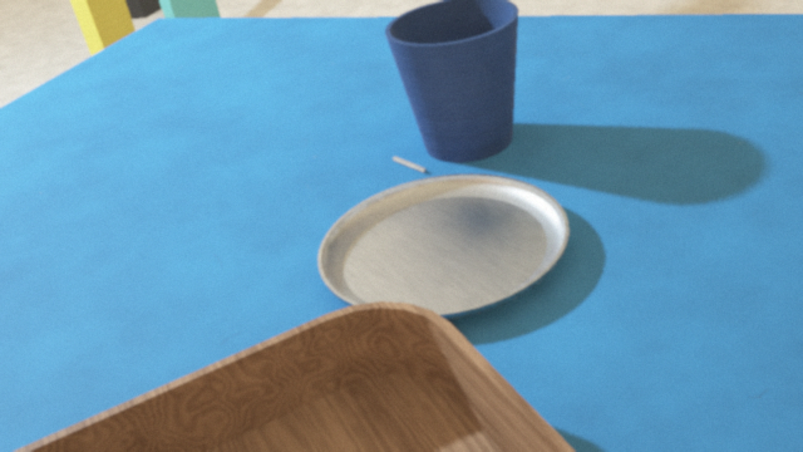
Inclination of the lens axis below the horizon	31 degrees
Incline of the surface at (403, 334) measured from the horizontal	90 degrees
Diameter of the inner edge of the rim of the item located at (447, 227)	5.0 inches
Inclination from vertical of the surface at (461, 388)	0 degrees
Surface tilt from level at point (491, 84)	82 degrees
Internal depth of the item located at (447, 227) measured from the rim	0.3 inches
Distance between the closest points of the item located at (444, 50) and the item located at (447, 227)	1.3 inches
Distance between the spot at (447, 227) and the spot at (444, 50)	4.0 inches
